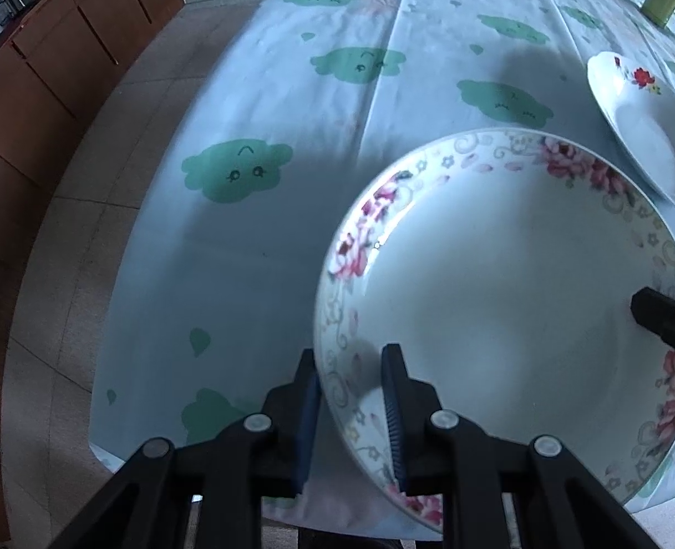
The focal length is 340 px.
Measured from the camera, the surface at (622, 345) is 0.123 meters away.
The distance from the camera to the surface at (245, 435) is 0.073 meters.
Depth-wise, of the surface at (394, 340) and the surface at (207, 450), the nearer is the surface at (207, 450).
